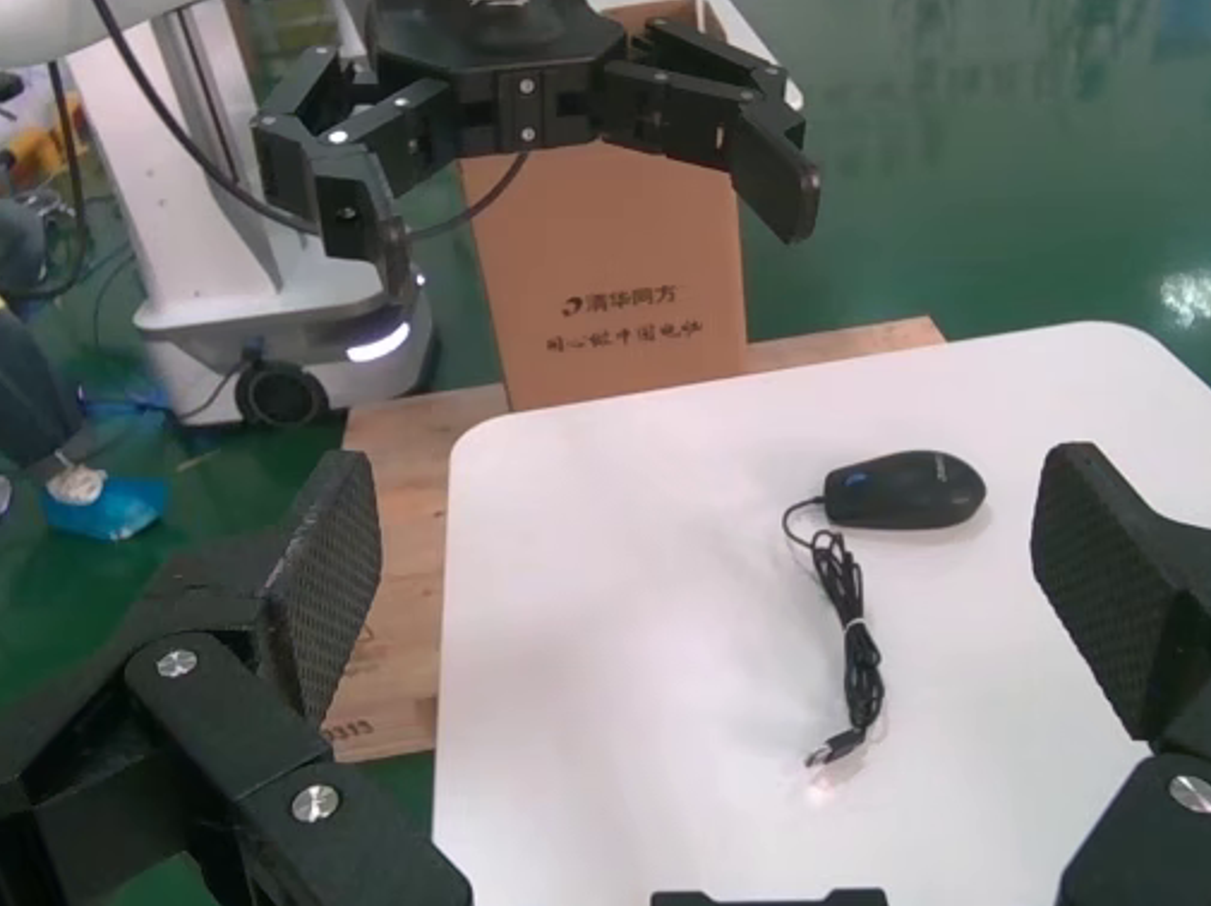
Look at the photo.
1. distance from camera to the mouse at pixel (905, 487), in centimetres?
68.4 centimetres, roughly.
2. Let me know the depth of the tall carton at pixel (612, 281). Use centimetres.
It's about 155.2 centimetres away.
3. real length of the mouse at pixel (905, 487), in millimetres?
Estimated 104 millimetres.
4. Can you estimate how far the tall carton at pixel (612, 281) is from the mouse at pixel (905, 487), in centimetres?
That's roughly 93.0 centimetres.
